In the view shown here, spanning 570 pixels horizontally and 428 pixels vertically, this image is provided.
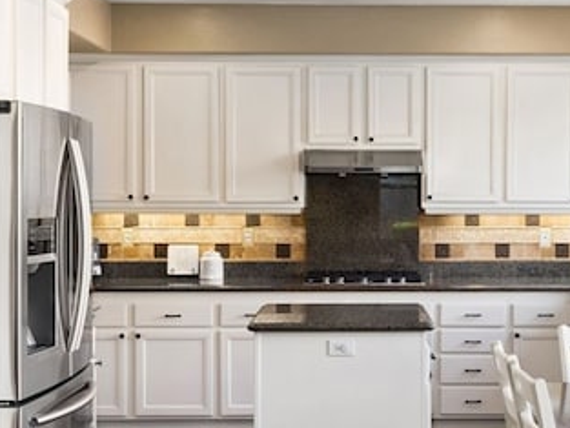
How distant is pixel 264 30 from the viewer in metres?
6.48

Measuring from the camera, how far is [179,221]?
6829mm

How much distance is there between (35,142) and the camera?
3.14m

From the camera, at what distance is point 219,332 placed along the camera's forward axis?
20.3 feet

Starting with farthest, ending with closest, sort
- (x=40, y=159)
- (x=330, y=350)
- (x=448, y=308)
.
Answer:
(x=448, y=308), (x=330, y=350), (x=40, y=159)

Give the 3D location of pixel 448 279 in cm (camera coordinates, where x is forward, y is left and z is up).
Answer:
(660, -108, -43)

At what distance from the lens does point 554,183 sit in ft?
20.9

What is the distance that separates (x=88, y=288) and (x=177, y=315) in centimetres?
270

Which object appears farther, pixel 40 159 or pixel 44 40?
pixel 44 40

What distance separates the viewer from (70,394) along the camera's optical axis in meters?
3.47

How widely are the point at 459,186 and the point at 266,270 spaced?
4.61 ft

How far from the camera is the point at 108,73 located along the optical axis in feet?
21.6

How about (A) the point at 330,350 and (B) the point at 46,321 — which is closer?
(B) the point at 46,321

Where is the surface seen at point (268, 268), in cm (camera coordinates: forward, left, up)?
(680, 11, -36)

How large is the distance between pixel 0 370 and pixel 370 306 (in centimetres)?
233

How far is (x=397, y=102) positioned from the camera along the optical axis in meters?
6.45

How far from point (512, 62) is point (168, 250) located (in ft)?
8.43

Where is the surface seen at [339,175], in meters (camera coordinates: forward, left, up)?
(6.70, -0.36, 0.25)

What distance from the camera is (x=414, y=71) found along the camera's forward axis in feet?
21.1

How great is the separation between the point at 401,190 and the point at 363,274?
2.01 feet

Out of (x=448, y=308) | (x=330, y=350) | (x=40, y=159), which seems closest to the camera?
(x=40, y=159)

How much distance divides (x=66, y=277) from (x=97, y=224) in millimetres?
3601
